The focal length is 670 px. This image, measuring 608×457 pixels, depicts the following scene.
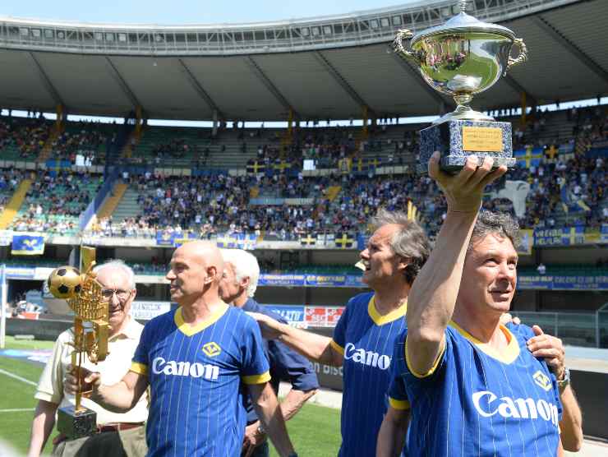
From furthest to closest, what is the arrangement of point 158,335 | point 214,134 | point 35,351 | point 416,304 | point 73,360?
point 214,134
point 35,351
point 158,335
point 73,360
point 416,304

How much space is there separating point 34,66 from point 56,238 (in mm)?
9338

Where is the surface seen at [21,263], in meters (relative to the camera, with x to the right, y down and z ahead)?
(-14.96, 1.85, 35.41)

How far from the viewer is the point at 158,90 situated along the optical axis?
123 ft

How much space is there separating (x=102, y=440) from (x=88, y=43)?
106 ft

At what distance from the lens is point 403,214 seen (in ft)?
12.8

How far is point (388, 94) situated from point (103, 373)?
3241 centimetres

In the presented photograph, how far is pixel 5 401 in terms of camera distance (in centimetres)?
1118

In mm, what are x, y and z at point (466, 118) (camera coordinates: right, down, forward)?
(510, -345, 2100)

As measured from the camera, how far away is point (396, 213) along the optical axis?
12.8 ft

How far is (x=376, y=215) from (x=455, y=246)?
6.55 feet

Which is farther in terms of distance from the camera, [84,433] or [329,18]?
[329,18]

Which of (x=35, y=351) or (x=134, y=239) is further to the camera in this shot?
(x=134, y=239)

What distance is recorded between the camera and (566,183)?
28.5m

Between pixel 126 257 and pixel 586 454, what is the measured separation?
106 ft

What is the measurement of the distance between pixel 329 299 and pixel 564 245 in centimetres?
1237

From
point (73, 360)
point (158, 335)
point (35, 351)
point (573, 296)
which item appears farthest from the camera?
point (573, 296)

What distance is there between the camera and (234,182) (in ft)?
126

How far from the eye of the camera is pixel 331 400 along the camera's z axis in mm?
12023

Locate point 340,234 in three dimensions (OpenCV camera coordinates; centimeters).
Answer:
(176, 30, 3219)

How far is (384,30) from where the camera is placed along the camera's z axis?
94.8 feet

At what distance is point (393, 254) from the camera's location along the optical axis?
12.1ft
